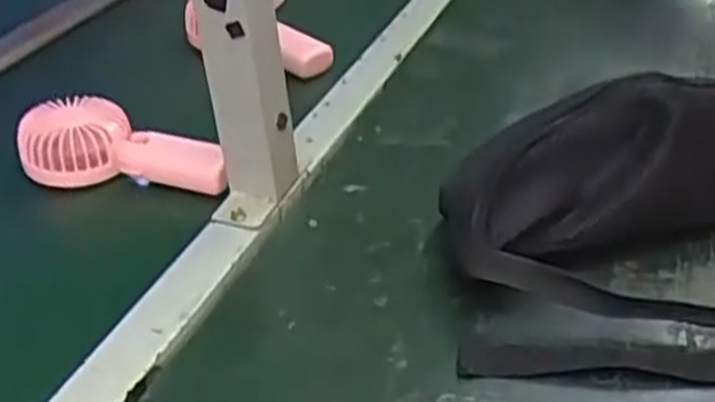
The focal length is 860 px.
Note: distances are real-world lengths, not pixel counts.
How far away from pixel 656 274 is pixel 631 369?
0.320 ft

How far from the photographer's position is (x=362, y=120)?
74.2cm

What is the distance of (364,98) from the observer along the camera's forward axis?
2.649ft

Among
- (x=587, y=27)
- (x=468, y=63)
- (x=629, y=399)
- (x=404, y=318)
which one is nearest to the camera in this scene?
(x=629, y=399)

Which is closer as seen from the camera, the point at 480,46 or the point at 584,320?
the point at 584,320

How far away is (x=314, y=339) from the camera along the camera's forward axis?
534mm

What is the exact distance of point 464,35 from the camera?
2.753 feet

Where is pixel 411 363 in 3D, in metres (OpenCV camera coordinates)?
(0.032, 0.095, 0.500)

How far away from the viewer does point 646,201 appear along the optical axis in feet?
1.871

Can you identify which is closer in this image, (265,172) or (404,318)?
(404,318)

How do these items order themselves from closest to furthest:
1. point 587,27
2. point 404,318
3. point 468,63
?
1. point 404,318
2. point 468,63
3. point 587,27

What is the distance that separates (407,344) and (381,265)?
0.083 m

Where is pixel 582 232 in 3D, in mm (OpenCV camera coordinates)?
(144, 20, 542)

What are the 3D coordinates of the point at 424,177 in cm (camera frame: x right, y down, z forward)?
(5.1, -1.7, 64.7)

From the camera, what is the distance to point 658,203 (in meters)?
0.570

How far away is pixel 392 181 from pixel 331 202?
0.051 meters

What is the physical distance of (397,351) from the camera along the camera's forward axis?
512 millimetres

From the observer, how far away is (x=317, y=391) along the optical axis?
502 mm

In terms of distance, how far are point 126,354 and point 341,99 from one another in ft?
1.130

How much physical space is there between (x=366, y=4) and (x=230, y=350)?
2.835ft

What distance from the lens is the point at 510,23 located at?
2.931ft

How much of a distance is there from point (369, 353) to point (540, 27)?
0.530 m

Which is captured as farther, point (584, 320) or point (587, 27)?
point (587, 27)
